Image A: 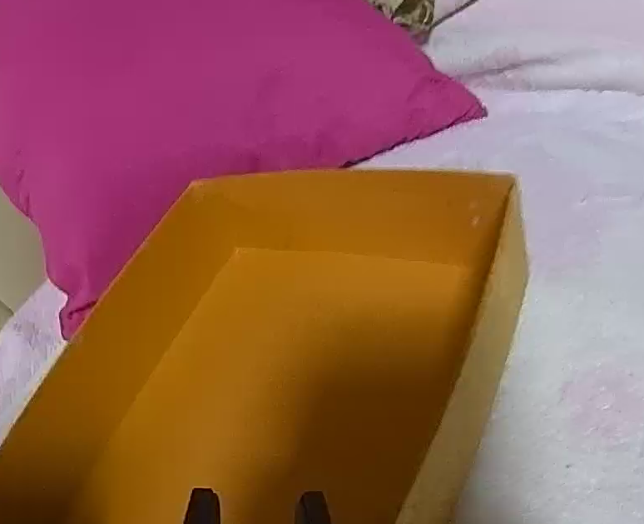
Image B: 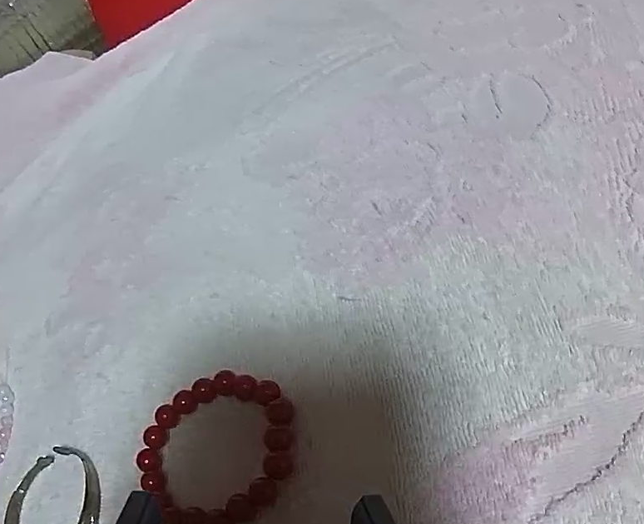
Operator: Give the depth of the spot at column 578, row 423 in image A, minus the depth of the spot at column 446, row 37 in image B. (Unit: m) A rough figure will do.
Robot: -0.10 metres
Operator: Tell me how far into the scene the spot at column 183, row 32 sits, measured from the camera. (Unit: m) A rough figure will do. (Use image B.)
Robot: 0.49 metres
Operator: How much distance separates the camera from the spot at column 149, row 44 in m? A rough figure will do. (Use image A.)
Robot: 0.35 metres
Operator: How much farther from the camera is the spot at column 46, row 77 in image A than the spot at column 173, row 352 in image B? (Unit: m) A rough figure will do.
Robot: 0.13 metres
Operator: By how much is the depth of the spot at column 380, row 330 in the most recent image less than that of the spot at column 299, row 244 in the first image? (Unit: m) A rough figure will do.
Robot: 0.14 metres
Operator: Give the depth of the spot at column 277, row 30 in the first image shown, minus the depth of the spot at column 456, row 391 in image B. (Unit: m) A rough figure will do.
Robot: 0.23 metres
